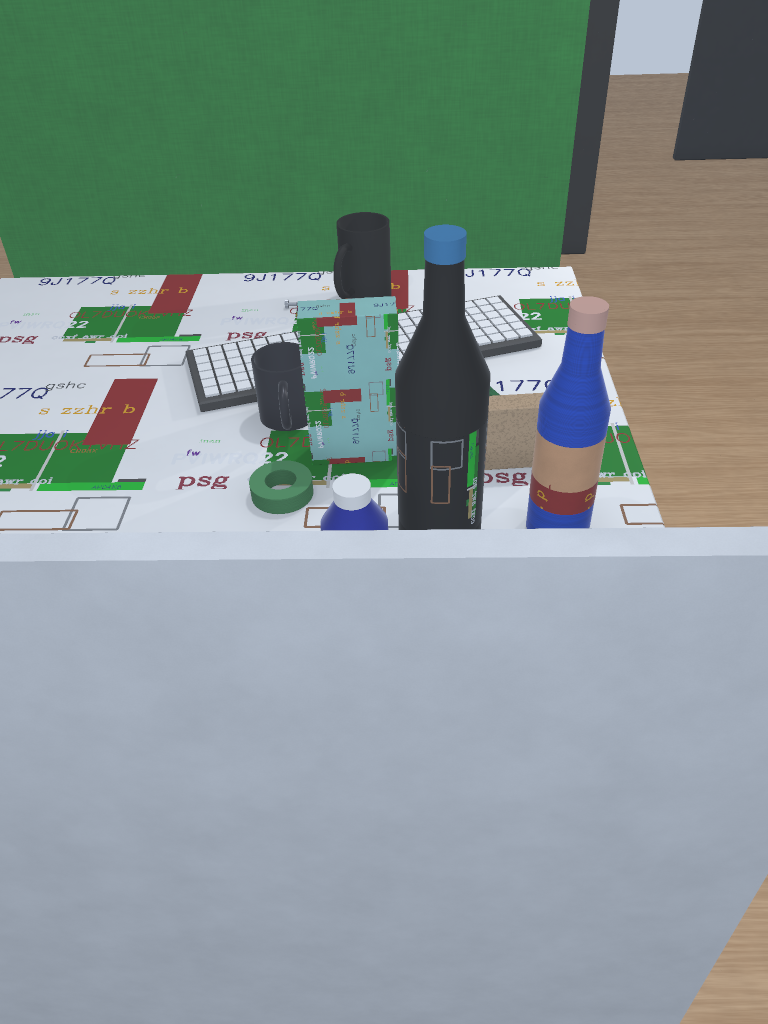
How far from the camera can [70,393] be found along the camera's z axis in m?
0.997

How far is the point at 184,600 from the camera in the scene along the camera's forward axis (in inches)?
16.21

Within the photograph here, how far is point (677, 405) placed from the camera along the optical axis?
2194 millimetres

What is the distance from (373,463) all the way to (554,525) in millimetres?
217

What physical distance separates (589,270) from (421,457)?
2403 millimetres

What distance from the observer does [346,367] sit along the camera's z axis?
79.8cm

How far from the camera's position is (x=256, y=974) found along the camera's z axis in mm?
730

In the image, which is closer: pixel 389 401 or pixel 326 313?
pixel 326 313

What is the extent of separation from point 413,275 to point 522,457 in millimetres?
480

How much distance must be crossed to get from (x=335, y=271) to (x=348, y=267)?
0.037 m

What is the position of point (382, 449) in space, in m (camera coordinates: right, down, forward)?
(-0.002, -0.066, 0.865)

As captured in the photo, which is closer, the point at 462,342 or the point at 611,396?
the point at 462,342

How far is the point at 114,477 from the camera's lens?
0.869 metres

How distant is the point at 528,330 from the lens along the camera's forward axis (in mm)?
1046

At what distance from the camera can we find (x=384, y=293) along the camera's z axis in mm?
1131

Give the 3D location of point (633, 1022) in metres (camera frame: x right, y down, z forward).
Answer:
(0.240, 0.492, 0.790)

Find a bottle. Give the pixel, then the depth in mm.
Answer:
(572, 426), 679 mm

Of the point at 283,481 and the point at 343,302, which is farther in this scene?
the point at 283,481
